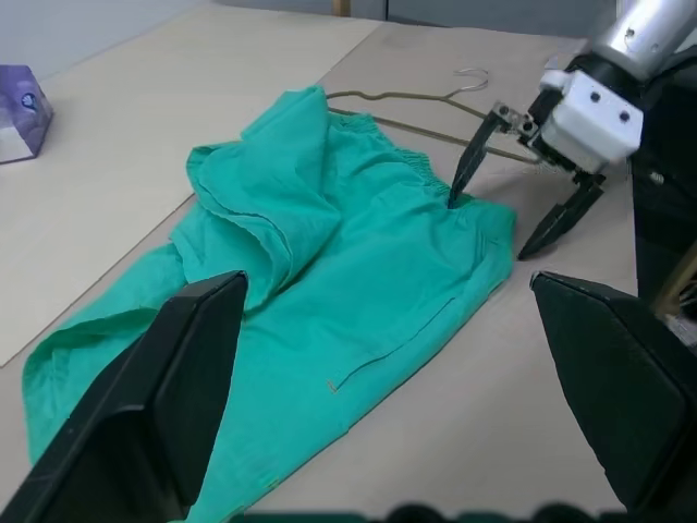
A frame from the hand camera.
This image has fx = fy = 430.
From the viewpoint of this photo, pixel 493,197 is 387 millimetres away.
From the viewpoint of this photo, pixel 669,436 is 61 millimetres away.
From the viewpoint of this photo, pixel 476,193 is 393 millimetres away.
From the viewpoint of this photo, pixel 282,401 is 253 millimetres away.
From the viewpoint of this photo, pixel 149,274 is 311 millimetres away.
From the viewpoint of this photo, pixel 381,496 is 219 millimetres away.
